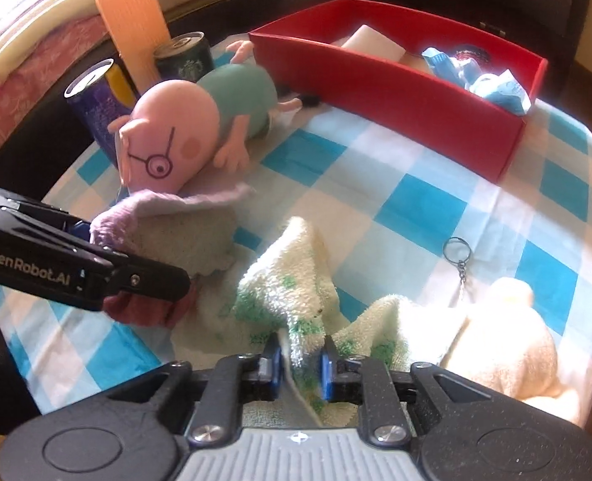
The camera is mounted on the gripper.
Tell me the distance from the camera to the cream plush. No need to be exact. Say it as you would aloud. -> eleven centimetres
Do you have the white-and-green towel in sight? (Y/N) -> Y
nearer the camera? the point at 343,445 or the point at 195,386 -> the point at 343,445
